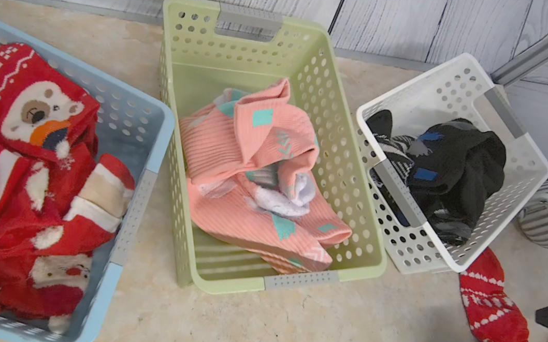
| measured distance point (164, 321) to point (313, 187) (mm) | 208 |
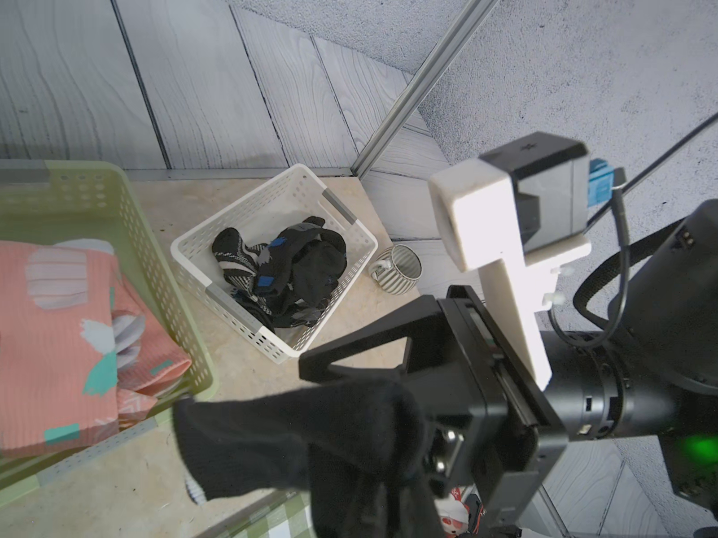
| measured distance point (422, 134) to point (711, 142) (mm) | 478 |
